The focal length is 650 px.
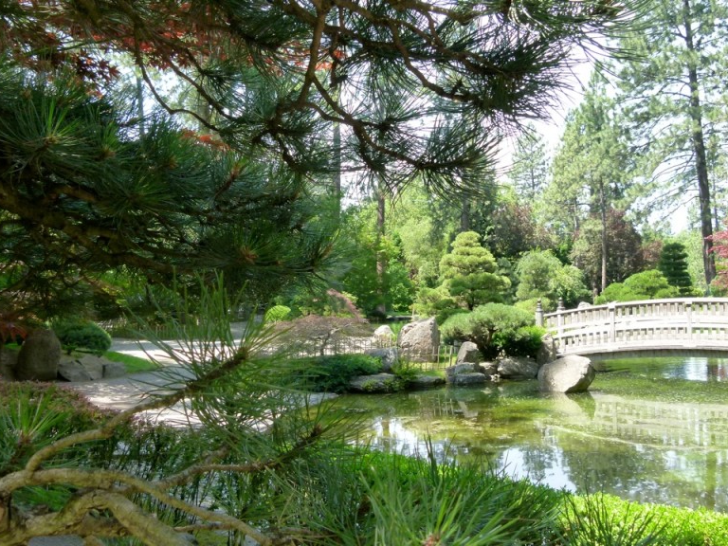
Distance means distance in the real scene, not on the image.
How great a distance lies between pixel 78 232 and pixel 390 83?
108 centimetres

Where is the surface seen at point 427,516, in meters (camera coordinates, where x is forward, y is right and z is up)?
(0.65, 0.06, -0.24)

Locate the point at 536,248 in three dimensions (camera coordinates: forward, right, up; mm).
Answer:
(23269, 6286, 878)

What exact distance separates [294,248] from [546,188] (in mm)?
28424

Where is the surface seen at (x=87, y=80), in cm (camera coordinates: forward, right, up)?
(293, -121, 85)

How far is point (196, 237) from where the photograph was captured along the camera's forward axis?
7.65 ft

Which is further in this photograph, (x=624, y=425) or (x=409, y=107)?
(x=624, y=425)

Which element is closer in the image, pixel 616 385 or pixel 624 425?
pixel 624 425

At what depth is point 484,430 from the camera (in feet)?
28.7

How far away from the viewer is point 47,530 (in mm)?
816

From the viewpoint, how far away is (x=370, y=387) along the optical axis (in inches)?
464

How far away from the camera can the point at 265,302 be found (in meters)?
2.02

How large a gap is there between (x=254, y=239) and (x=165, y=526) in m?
1.26

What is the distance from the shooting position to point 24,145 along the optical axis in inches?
63.8

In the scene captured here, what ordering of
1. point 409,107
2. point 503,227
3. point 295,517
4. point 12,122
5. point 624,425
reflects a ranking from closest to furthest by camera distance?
1. point 295,517
2. point 12,122
3. point 409,107
4. point 624,425
5. point 503,227

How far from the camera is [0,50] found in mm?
2555

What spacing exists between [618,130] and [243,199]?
22.7 m

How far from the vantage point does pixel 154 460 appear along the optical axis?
1.86m

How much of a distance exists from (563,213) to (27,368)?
21158 millimetres

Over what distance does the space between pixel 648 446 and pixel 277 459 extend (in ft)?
26.8

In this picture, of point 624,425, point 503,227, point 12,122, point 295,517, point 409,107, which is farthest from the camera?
point 503,227

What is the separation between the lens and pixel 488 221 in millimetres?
23840
